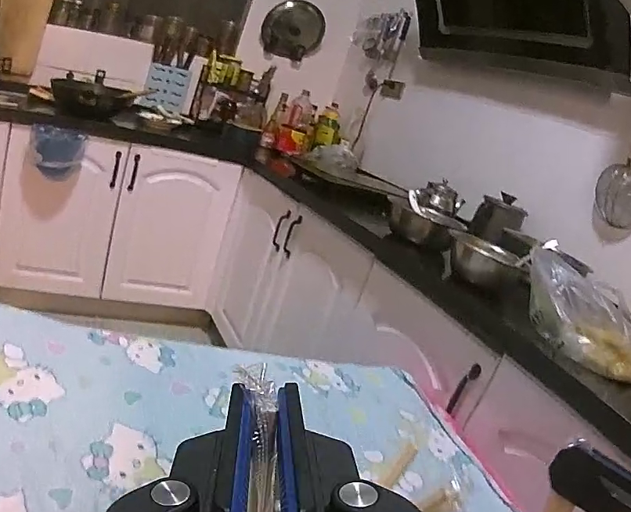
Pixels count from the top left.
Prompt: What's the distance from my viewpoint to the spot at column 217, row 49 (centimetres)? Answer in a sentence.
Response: The spot at column 217, row 49 is at a depth of 200.6 cm.

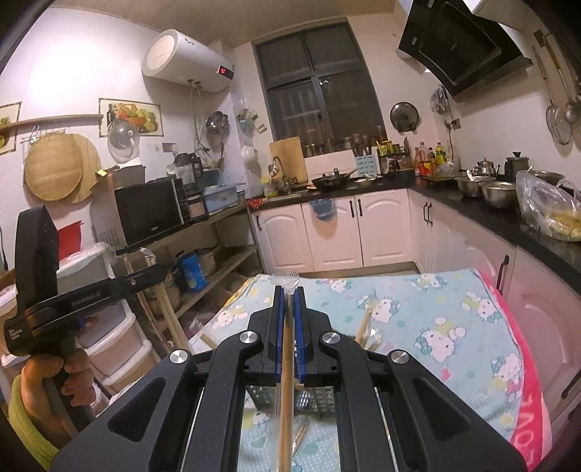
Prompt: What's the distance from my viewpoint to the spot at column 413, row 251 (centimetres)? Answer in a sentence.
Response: The spot at column 413, row 251 is at a depth of 152.6 cm.

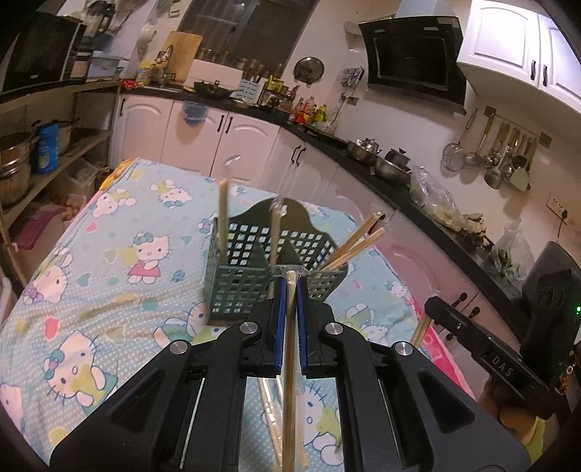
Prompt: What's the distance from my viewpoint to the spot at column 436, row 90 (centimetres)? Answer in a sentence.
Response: The spot at column 436, row 90 is at a depth of 89.2 cm.

